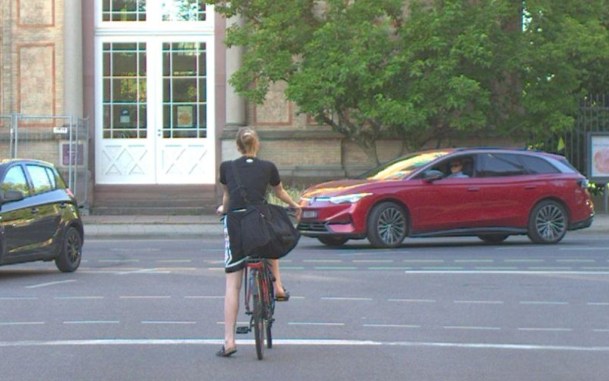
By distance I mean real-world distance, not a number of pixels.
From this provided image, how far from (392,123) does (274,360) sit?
3509 cm

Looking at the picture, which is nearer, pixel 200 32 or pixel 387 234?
pixel 387 234

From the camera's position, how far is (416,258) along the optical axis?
36555 millimetres

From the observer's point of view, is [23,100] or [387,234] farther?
[23,100]

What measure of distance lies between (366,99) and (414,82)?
5.97 ft

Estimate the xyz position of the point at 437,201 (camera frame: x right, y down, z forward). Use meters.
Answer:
(2.05, 0.18, 40.04)

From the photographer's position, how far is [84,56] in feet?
186

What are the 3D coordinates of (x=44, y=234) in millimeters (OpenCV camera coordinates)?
(-3176, 530, 31515)

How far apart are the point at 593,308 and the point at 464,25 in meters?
25.0

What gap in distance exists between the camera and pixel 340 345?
20.8 m

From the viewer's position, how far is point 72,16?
56791 mm

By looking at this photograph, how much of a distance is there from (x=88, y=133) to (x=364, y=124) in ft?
20.0

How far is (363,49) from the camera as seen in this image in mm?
52502

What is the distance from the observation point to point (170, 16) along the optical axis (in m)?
57.1

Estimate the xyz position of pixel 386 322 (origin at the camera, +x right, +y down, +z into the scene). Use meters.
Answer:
(0.76, 1.21, 23.96)

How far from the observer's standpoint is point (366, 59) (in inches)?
2029

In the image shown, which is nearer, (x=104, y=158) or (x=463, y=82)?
(x=463, y=82)

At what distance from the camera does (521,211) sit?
4080cm

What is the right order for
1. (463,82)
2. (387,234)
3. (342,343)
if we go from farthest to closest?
(463,82) > (387,234) > (342,343)

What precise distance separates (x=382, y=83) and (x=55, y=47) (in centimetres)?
841

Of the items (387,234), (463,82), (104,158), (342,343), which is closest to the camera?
(342,343)

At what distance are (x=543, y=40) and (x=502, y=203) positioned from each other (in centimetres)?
1302

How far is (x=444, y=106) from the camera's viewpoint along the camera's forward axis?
173 feet
